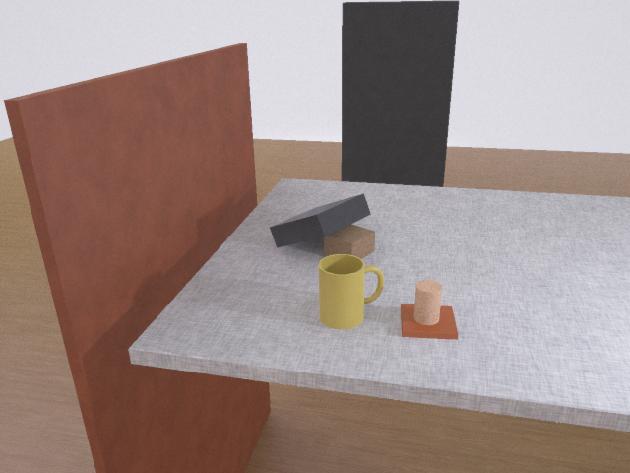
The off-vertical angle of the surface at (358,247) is 0 degrees.
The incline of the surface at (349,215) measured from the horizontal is 65 degrees.
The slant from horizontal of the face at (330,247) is 90 degrees.
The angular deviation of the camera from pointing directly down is 66 degrees.
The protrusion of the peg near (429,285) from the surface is 2 inches.
